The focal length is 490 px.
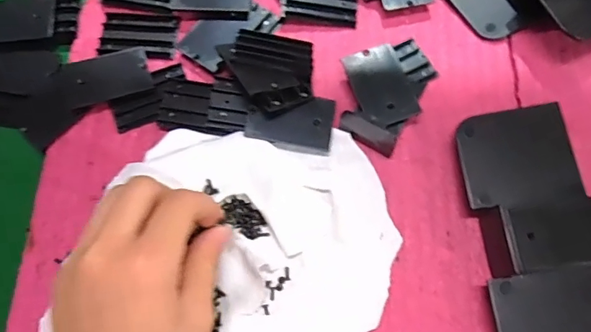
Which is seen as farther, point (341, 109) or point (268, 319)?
point (341, 109)

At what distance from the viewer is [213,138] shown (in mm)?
313

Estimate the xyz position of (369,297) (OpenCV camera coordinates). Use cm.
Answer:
(4.4, 7.8, 28.9)

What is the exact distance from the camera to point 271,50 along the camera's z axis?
1.064 ft

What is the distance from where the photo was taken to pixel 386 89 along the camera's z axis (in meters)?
0.313

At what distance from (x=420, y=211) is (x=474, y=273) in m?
0.049

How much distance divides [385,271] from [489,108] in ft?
0.436

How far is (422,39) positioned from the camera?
344mm

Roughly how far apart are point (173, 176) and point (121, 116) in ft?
0.200

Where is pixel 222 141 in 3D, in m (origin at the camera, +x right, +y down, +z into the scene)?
(-0.046, -0.016, 0.311)

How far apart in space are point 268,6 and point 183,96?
9.6cm

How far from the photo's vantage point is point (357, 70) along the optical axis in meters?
0.319

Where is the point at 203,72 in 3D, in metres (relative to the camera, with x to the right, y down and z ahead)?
(-0.064, -0.066, 0.338)

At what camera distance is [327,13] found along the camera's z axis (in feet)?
1.127

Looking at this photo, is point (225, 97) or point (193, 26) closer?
point (225, 97)

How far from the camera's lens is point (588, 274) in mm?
268

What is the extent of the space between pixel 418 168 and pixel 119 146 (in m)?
0.199

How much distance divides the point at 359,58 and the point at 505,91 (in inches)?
4.09

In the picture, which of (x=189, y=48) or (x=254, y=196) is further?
(x=189, y=48)

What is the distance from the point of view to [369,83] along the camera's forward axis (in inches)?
12.42

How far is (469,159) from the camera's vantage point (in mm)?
294
